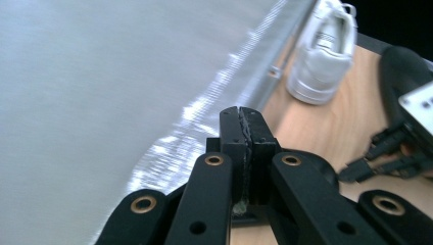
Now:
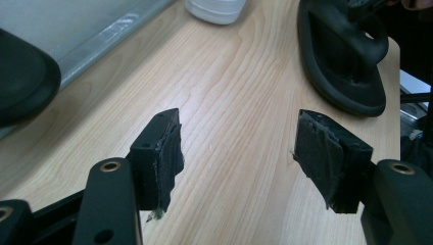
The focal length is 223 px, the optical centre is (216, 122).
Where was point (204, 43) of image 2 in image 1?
[307, 123]
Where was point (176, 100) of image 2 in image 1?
hidden
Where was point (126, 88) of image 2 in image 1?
hidden
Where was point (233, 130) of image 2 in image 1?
hidden
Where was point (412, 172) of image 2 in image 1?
on the gripper
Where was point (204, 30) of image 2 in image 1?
[304, 109]
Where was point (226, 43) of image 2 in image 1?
[323, 121]
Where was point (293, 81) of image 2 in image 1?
hidden
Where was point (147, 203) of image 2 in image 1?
on the gripper
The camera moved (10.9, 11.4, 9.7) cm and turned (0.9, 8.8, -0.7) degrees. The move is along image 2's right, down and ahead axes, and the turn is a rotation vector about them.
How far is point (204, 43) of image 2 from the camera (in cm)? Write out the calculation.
Same point in image 1: (307, 123)
Lens distortion: small
With the camera's turn undone = (307, 123) rotated by (-0.9, -8.8, 0.7) degrees = (269, 127)
Disparity in y = 127 - 43 = 84 px
Pixels from centre = 127 - 122 = 5 px
Depth = (focal length * move down - pixels from centre * move ahead) / disparity = (223 * 11.4 - 5 * 9.7) / 84 = (2542.2 - 48.5) / 84 = 2493.7 / 84 = 29.7 cm
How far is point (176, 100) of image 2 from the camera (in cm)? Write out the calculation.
Same point in image 1: hidden, so can't triangulate
Depth by eye ~ 24.1 cm
